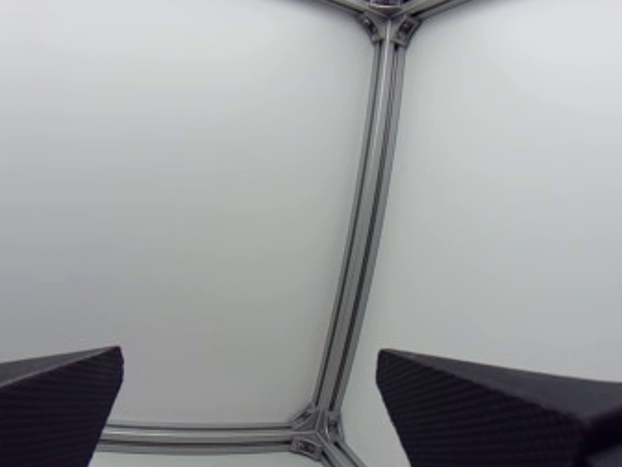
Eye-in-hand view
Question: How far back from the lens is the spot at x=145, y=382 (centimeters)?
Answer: It's about 58.7 cm away.

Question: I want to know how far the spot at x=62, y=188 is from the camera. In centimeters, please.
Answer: That's 50.1 cm.

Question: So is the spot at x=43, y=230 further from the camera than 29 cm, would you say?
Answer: yes

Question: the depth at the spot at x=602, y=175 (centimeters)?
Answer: The spot at x=602, y=175 sits about 33.1 cm away.

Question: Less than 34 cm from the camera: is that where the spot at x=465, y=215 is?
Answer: no

